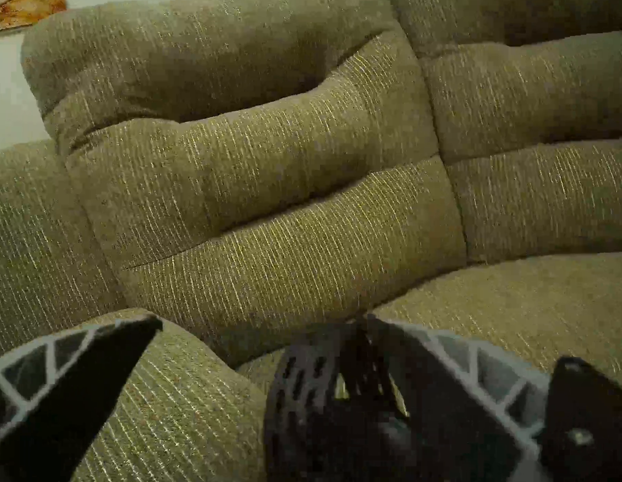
### Point (97, 405) or point (243, 107): which one is nearer the camera? Tell me briefly.
Point (97, 405) is closer to the camera.

### Which is further off, point (161, 183) or point (342, 43)? Tell me briefly.
Point (342, 43) is further.

### Tell me the distance between the camera and point (467, 145). Measure in centimetres. Round it. Tell me briefly.
It's about 63 centimeters away.

